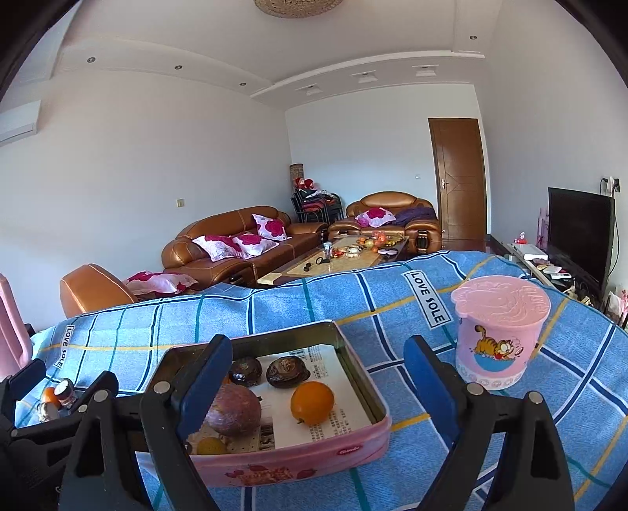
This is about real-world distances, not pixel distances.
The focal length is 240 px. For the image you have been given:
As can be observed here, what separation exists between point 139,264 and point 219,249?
90.5 cm

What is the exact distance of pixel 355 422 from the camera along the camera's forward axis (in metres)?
0.171

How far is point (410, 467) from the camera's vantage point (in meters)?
0.121

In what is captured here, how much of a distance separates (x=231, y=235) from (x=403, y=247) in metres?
1.847

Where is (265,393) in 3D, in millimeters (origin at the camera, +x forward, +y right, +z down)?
(218, -52, 124)

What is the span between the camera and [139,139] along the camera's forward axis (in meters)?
1.734

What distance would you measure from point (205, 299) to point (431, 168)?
409.0 cm

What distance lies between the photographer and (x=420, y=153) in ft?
11.154

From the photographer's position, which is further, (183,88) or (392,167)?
(392,167)

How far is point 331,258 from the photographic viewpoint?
174.1 cm

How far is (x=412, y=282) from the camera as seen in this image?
12.33 inches

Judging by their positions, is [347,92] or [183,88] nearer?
[183,88]

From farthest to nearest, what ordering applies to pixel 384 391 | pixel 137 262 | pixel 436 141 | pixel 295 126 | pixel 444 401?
pixel 295 126 > pixel 436 141 > pixel 137 262 > pixel 384 391 > pixel 444 401

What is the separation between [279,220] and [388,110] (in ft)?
8.806

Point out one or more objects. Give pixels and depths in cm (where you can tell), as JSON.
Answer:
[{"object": "pink lidded cup", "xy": [501, 334], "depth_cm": 14.5}, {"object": "pink tin", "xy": [369, 444], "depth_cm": 12.4}, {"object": "small capped jar", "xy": [65, 391]}, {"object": "purple round fruit", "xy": [233, 409], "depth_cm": 15.3}, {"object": "small yellow-orange fruit", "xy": [212, 446], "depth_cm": 13.4}]

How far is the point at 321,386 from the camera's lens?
183mm

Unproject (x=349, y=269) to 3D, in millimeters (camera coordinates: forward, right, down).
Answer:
(1505, 204, -10)

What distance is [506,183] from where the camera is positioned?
2.426 m
